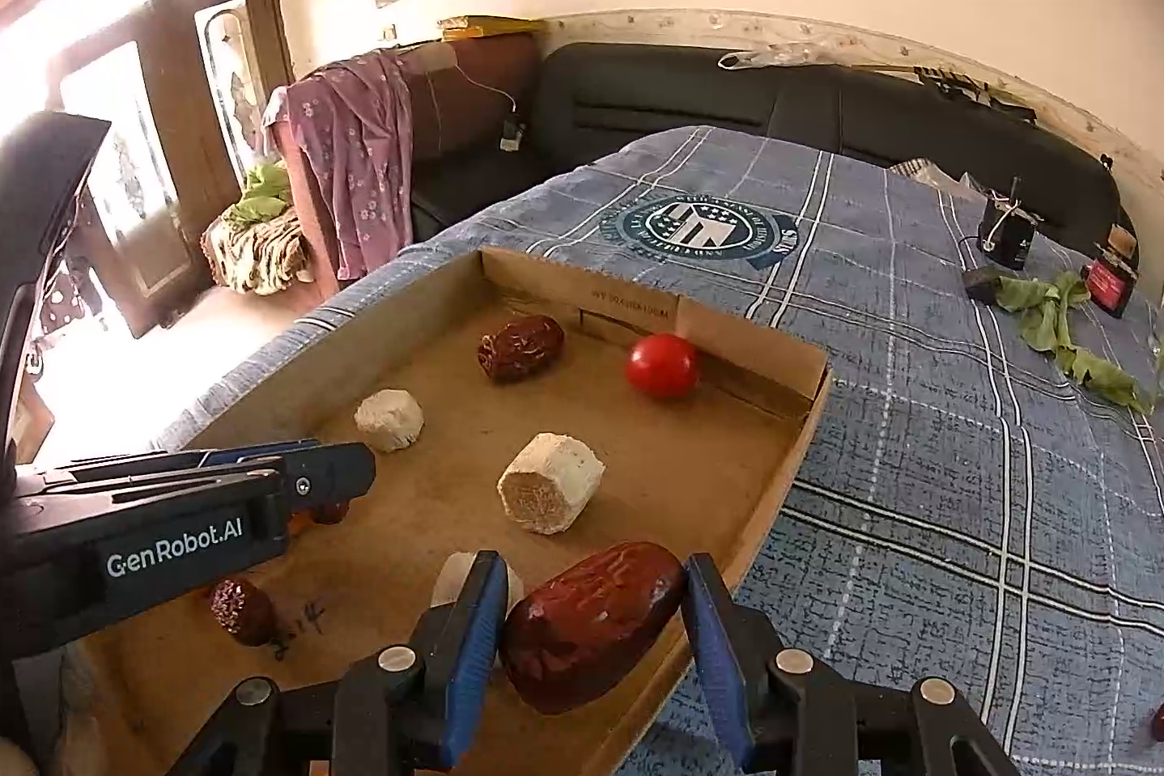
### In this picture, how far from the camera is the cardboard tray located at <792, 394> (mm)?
Maybe 199 millimetres.

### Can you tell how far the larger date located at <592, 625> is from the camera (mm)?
99 millimetres, roughly.

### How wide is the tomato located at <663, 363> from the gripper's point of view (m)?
0.032 metres wide.

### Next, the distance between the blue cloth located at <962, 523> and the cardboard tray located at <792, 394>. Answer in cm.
About 9.7 centimetres apart.

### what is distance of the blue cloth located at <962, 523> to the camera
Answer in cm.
16.6 centimetres, roughly.

